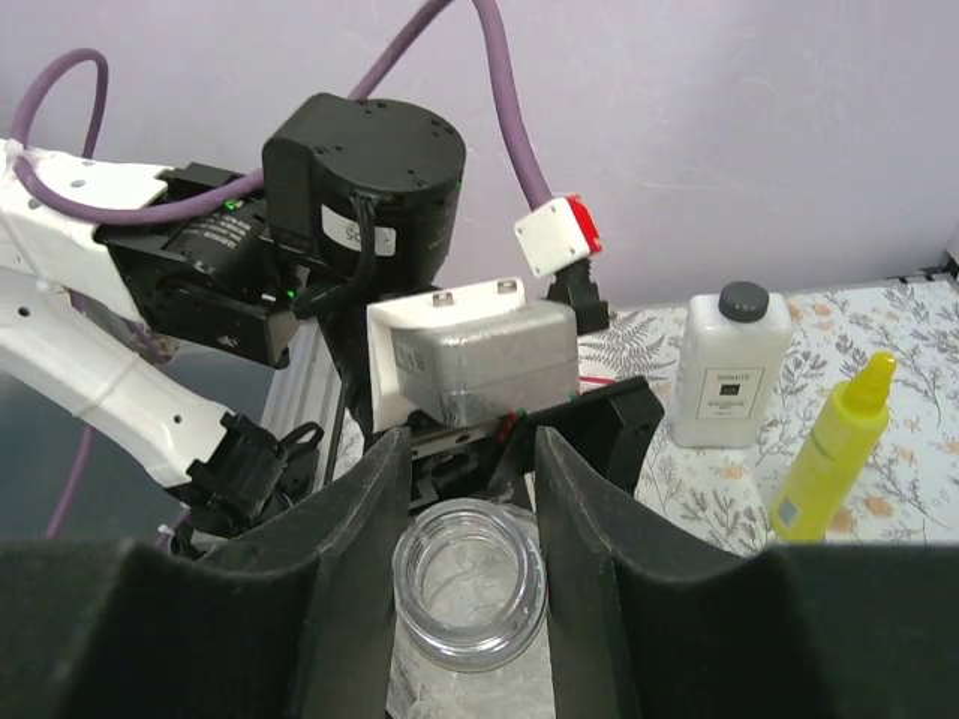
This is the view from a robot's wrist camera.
If the photo were rotated 180 degrees, which side would the cap at (743, 300) end up on, left or right?
Left.
Would you advise leaving a smaller empty area for the white bottle at (737, 337) than for the cap at (743, 300) on a desk?
No.
Someone directly behind the camera, looking where it looks, wants to face the yellow squeeze bottle at (854, 418). Should they turn right or left?
Right.
If this photo were printed on thin paper and viewed from the printed side, on which side would the yellow squeeze bottle at (854, 418) be: left or right?
Right.
